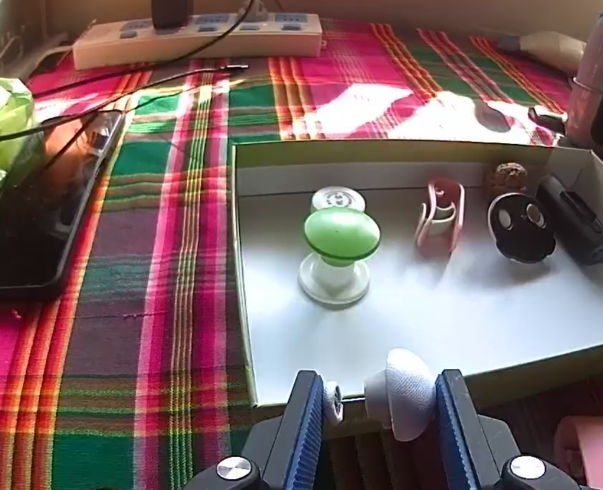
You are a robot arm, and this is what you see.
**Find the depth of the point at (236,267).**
16.7 centimeters

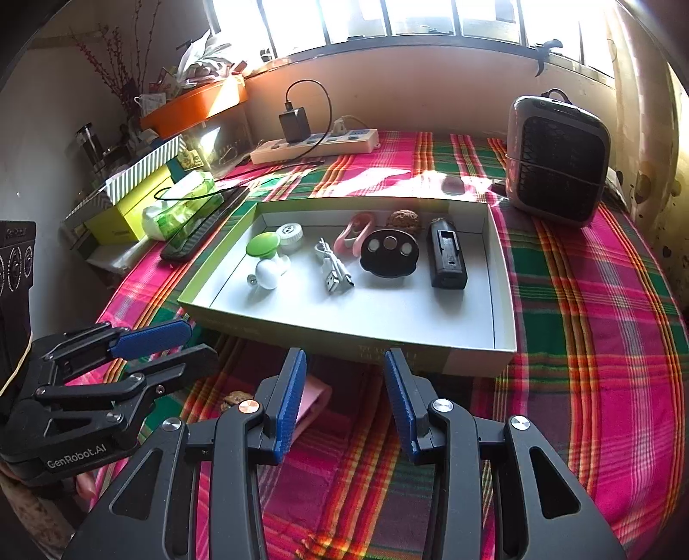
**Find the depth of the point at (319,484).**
12.1 centimeters

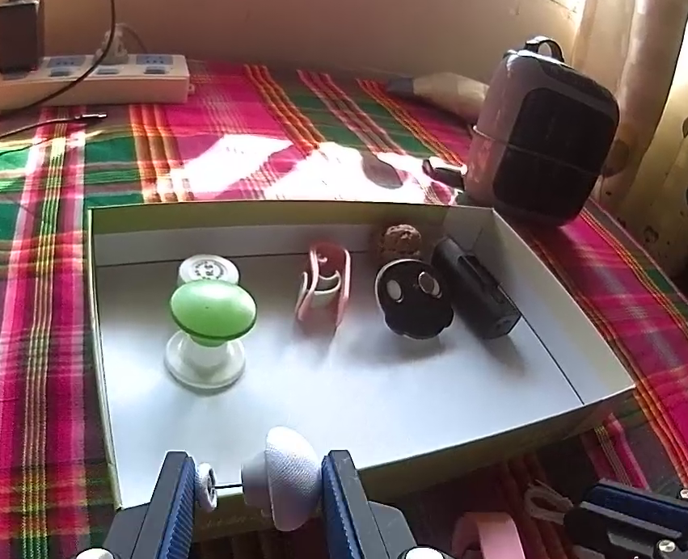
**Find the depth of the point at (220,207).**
23.4 centimeters

